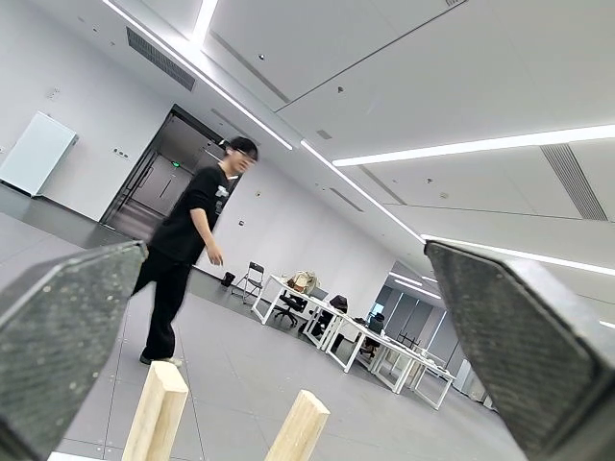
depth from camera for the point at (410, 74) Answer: approx. 2.16 m
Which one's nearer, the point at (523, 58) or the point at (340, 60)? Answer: the point at (523, 58)
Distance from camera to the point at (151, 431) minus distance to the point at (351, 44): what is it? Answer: approx. -2.03 m
